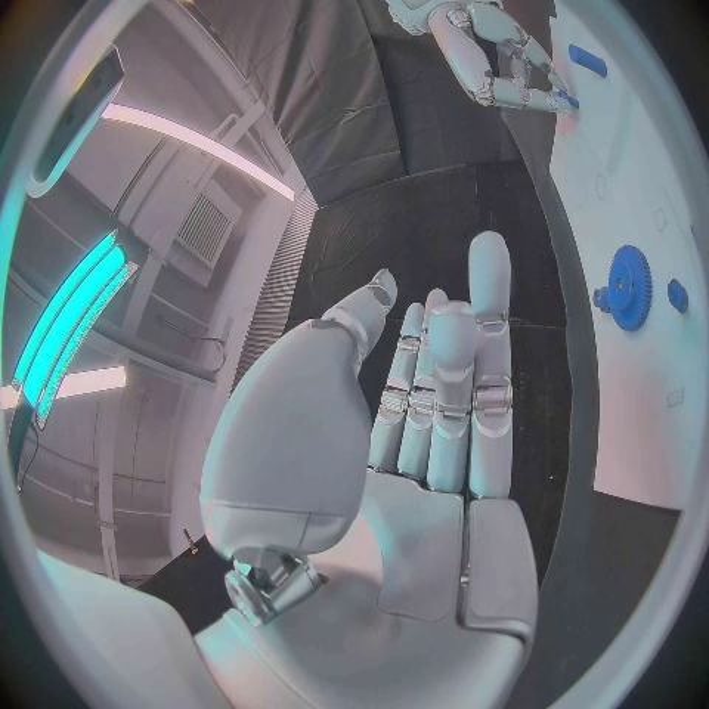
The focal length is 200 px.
Point <349, 288> and point <417, 272> differ in depth, and the closer of them is point <417, 272>.
Measured in 3D, the distance from point <341, 169> to point <417, 272> is 0.80 m.
Seen from the camera, point <361, 161> lies at a depth of 1.01 m.
In camera coordinates, point <341, 169> has a depth of 1.07 m.
Depth-wise, point <200, 423> exceeds point <328, 302> by 0.35 m.
From the viewpoint of this photo, point <349, 273> is 1.00 m away.
